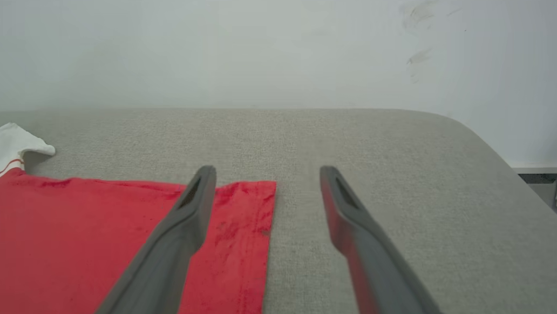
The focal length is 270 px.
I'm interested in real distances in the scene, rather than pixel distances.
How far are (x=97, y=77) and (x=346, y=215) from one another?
69.2 centimetres

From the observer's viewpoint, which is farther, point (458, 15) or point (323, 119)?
point (458, 15)

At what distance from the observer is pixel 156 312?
0.058 metres

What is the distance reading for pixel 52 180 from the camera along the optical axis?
275mm

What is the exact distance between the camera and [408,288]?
64 millimetres

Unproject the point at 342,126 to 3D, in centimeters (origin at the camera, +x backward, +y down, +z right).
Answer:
(-38.1, -4.3, 9.0)

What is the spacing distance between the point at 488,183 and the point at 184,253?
338 mm

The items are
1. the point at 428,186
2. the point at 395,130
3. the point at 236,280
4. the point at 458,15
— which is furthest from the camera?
the point at 458,15

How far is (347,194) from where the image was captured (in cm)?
9.2

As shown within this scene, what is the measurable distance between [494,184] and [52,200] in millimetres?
470

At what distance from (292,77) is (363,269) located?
548mm

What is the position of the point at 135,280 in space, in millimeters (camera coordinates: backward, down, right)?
(-60, 29, -34)

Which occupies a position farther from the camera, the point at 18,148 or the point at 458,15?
the point at 458,15

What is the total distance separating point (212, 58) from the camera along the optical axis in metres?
0.555

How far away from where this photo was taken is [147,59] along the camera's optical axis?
55.8cm

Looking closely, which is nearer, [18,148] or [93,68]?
[18,148]

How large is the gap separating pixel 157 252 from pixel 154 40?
0.583 meters

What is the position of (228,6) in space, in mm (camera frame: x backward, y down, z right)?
(-497, -286, -96)

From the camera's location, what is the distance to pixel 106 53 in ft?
1.805

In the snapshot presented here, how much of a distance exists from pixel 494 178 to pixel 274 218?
0.254 metres

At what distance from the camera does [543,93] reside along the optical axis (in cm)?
58.9

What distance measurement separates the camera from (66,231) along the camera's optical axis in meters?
0.228

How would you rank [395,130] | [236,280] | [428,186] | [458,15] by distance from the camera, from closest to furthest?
[236,280] → [428,186] → [395,130] → [458,15]
